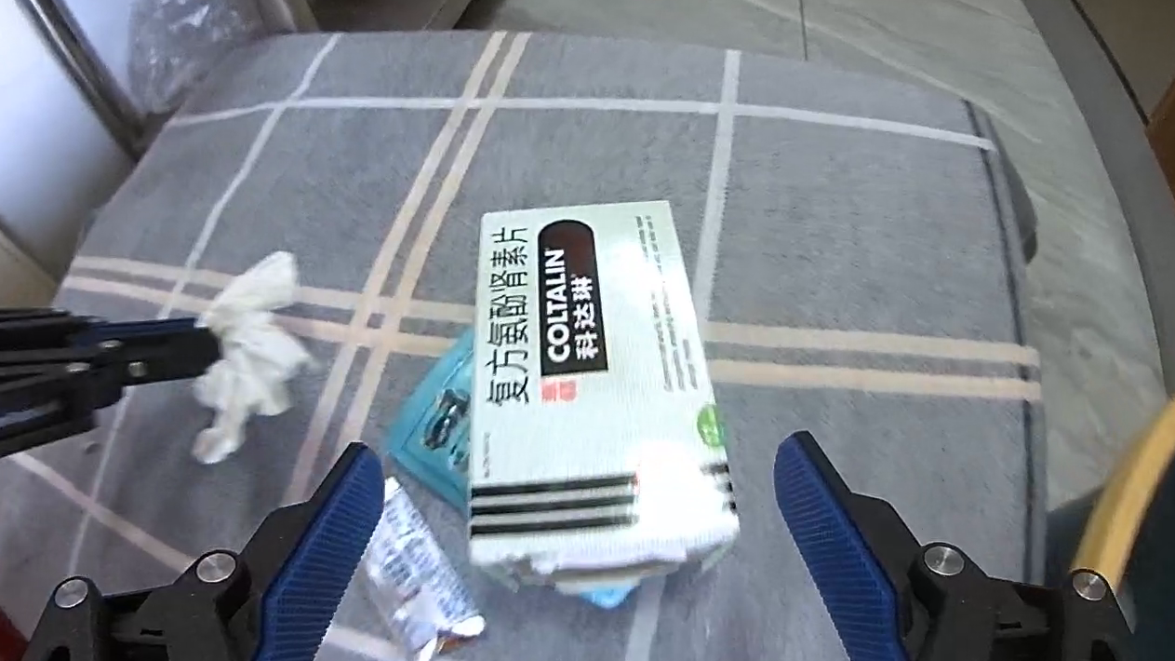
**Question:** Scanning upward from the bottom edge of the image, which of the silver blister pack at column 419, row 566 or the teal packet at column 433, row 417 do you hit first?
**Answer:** the silver blister pack

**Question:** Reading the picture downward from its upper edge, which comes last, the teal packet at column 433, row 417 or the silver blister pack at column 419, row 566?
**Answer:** the silver blister pack

